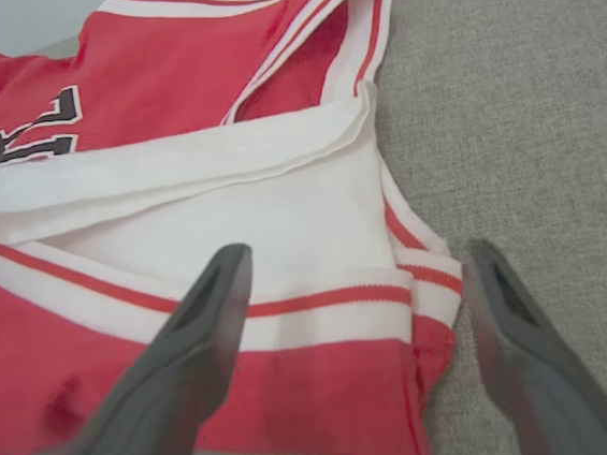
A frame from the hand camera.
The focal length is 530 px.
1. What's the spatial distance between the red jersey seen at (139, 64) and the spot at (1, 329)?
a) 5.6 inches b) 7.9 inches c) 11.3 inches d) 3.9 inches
a
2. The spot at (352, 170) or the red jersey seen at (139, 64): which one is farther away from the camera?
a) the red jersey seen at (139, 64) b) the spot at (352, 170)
a
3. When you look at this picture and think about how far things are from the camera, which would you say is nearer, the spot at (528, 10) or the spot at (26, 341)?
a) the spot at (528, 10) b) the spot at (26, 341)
b
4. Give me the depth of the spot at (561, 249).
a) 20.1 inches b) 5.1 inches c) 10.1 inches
b
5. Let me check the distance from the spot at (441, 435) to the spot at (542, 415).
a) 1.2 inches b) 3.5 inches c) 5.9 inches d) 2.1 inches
d
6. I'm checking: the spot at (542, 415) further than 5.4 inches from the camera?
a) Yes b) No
b
